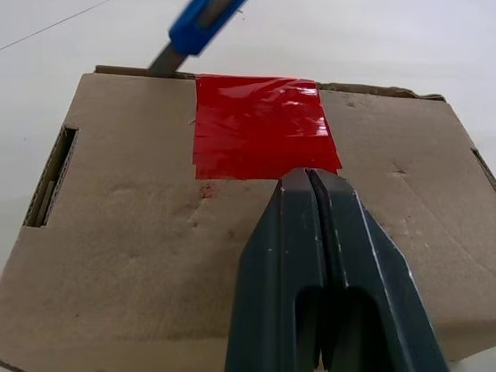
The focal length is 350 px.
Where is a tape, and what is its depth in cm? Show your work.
Pixel: (263, 127)
Opposite edges: (194, 126), (329, 129)
Apparent size = √((329 - 194)² + (129 - 126)²) = 135 px
Physical size ≈ 4.5 cm
Depth = focal length · physical size / apparent size = 350 · 4.5 / 135 = 11.7 cm
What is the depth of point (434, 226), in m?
0.104
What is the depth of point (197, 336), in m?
0.073
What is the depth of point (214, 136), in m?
0.112
